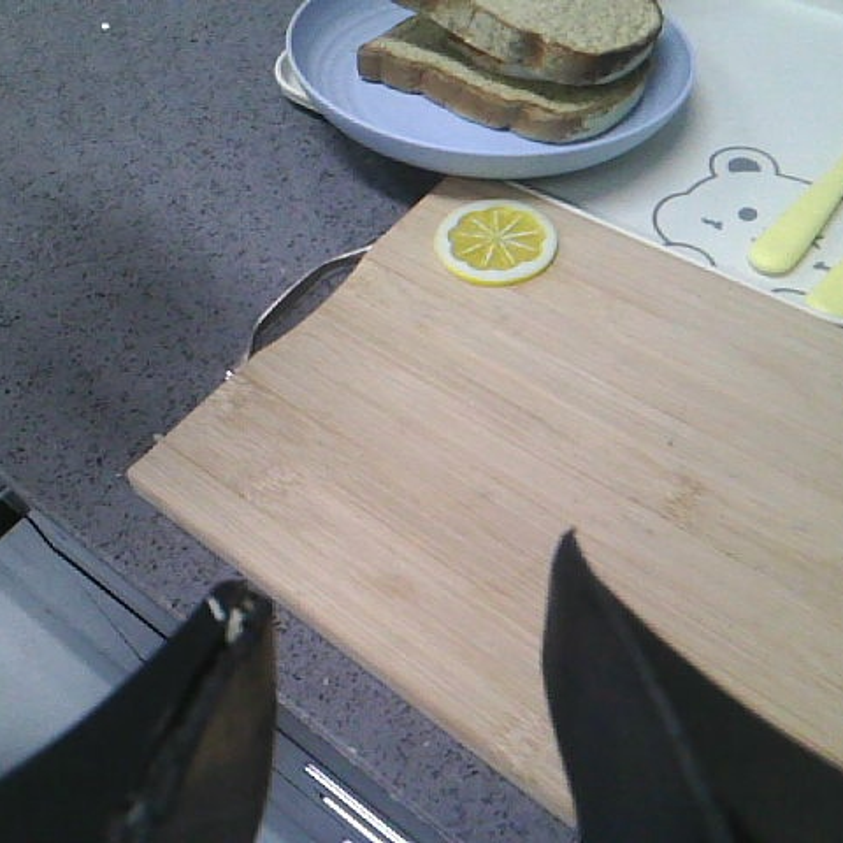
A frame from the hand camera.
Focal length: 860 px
Swinging the camera left or right would put the cutting board seen at column 745, row 461 farther from the centre of view. Which is it?
Left

Is the right half of the image free of the part of the cutting board seen at column 745, row 461?
No

